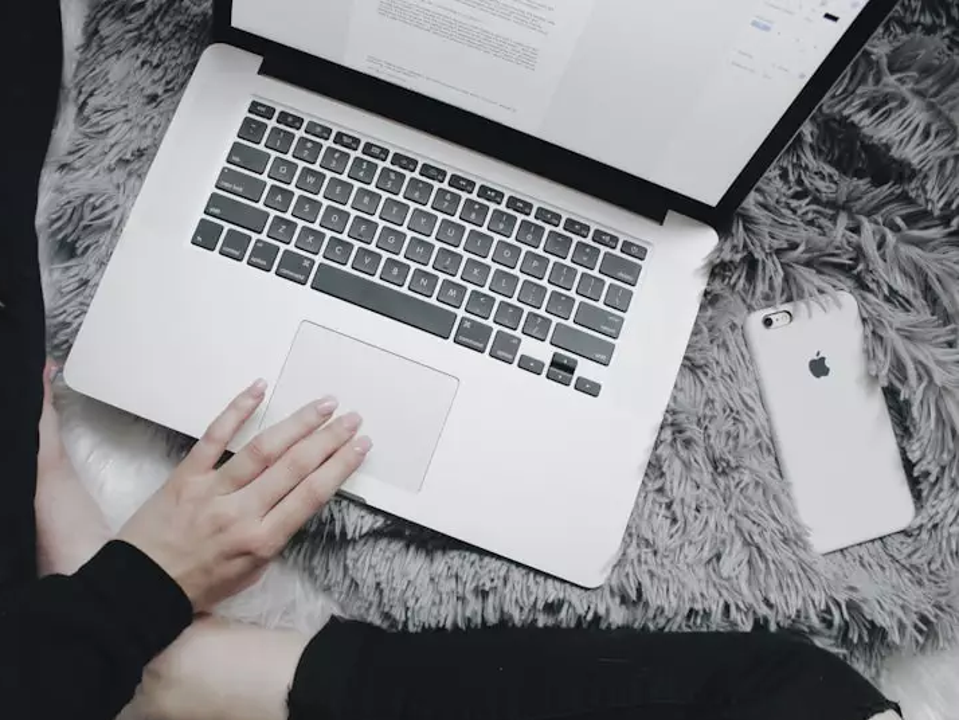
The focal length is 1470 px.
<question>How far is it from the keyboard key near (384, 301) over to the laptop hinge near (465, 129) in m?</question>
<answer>roughly 0.120 m</answer>
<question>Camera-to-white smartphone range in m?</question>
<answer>roughly 0.964 m</answer>
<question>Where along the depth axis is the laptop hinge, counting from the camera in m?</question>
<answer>roughly 0.920 m</answer>
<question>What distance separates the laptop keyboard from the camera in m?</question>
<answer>roughly 0.918 m</answer>
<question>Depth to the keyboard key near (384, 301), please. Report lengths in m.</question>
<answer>roughly 0.912 m</answer>
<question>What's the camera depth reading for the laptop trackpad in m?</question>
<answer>roughly 0.918 m</answer>
